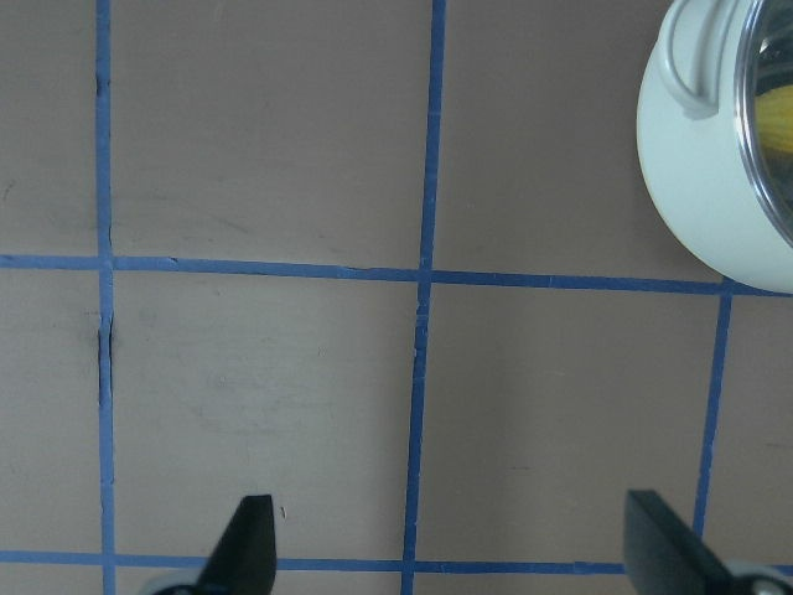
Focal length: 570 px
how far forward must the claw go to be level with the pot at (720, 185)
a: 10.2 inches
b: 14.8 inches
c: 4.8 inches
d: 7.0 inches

d

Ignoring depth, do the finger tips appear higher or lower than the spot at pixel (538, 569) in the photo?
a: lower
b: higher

b

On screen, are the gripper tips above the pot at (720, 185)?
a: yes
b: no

b

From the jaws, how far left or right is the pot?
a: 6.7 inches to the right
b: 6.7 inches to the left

a

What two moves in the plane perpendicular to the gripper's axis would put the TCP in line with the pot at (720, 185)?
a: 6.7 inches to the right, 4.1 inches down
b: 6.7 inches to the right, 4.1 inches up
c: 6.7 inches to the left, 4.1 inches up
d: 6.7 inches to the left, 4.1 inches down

b

